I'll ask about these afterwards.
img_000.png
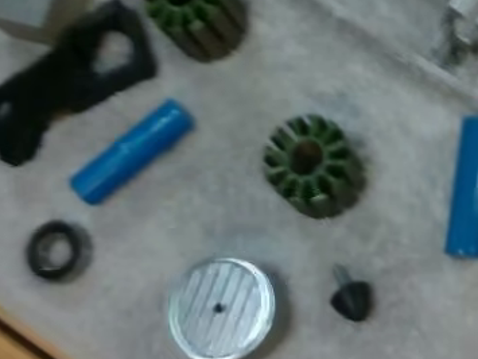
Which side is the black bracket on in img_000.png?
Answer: left
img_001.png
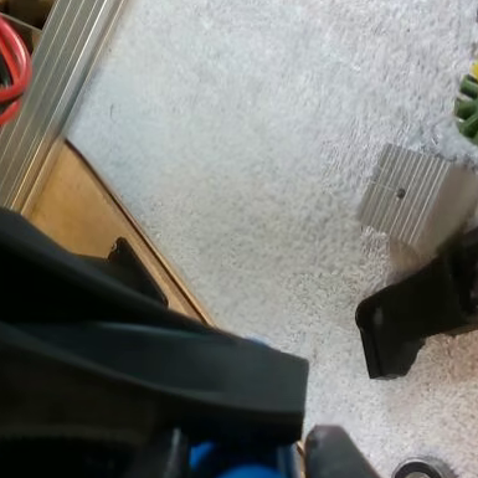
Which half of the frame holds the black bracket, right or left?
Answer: right
